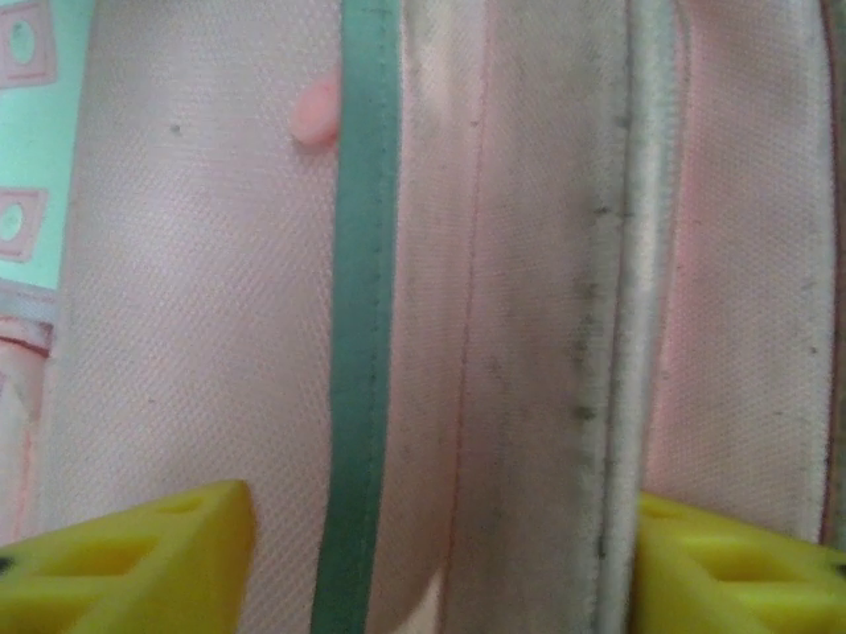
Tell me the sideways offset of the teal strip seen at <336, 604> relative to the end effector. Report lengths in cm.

left: 1.4 cm

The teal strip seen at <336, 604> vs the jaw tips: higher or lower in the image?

lower

